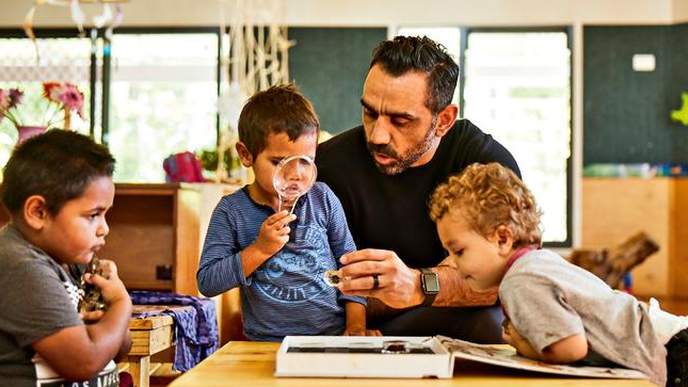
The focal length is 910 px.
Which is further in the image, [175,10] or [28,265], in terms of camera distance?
[175,10]

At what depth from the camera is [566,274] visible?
1.53 metres

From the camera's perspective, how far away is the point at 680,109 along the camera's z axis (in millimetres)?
9362

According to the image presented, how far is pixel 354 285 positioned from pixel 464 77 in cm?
792

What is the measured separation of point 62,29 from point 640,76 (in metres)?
6.19

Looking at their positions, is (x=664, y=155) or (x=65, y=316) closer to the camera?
(x=65, y=316)

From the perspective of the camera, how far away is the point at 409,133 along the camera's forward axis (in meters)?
2.38

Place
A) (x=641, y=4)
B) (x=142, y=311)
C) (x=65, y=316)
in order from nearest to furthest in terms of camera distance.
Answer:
(x=65, y=316)
(x=142, y=311)
(x=641, y=4)

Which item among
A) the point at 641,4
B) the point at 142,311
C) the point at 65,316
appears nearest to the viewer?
the point at 65,316

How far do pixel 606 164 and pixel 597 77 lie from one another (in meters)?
0.92

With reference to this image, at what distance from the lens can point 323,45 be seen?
959cm

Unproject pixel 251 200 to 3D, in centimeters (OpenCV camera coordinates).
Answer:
(-22, 2, 215)

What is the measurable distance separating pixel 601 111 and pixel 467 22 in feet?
5.46

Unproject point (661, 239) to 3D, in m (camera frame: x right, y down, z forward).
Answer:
(3.29, 0.48, 9.42)

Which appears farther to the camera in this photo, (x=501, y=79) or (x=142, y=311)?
(x=501, y=79)

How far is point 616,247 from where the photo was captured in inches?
337

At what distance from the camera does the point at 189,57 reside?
383 inches

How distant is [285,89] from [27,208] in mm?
790

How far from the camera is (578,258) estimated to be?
7.60 meters

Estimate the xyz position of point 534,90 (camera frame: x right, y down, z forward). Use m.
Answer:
(1.99, -1.08, 9.45)

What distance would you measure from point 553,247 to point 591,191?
0.70 meters

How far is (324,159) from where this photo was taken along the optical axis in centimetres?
257

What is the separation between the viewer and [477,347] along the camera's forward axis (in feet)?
5.47
